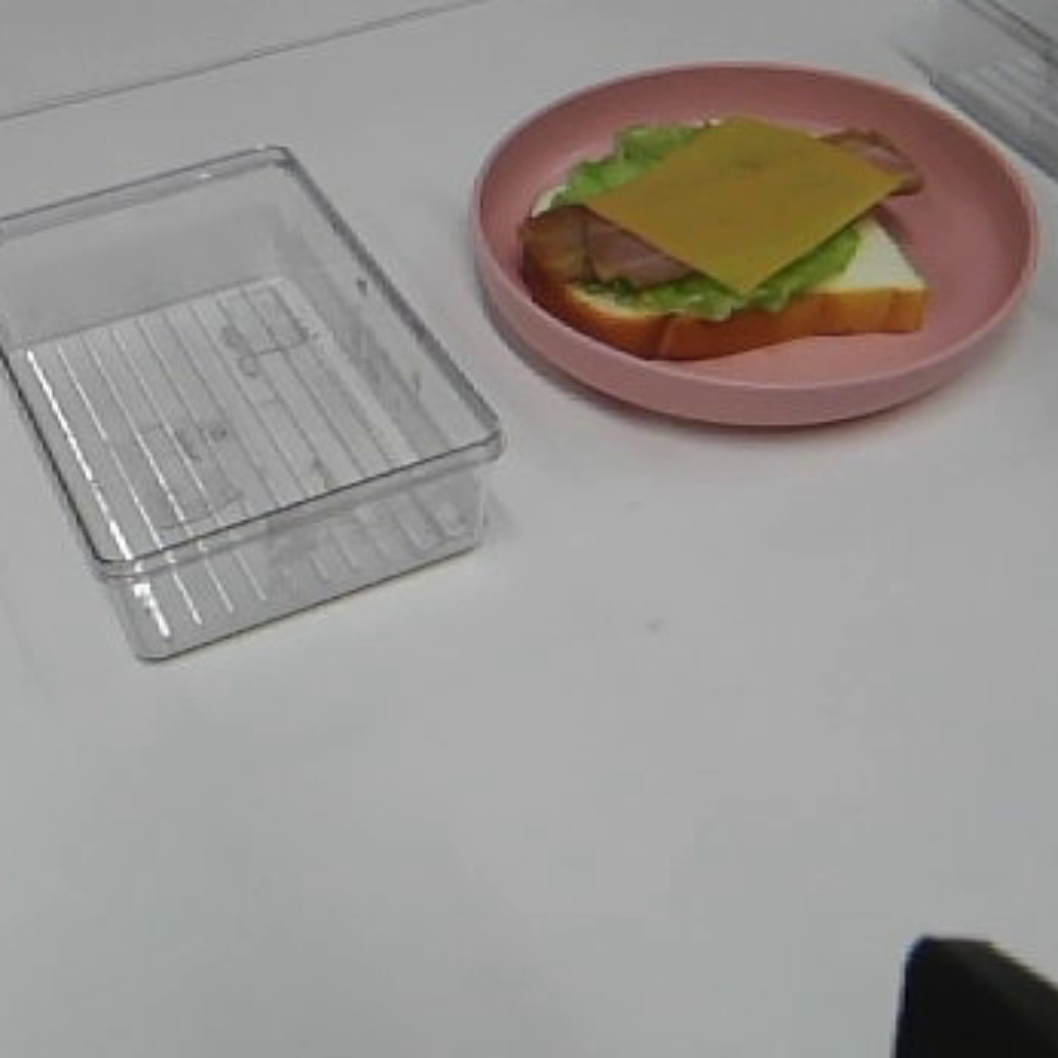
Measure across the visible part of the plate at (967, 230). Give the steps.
Actual size ≈ 20.4 cm
Edge pixels: (475, 244), (1035, 244)
Apparent size = 1035 - 475 = 560 px
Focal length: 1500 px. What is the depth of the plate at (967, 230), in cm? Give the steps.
Distance from the camera = focal length · actual size / apparent size = 1500 · 20.4 / 560 = 54.6 cm
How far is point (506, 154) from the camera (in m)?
0.605
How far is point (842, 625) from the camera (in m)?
0.476
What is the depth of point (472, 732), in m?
0.452
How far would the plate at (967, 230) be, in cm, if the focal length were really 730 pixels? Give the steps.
Distance from the camera = focal length · actual size / apparent size = 730 · 20.4 / 560 = 26.6 cm
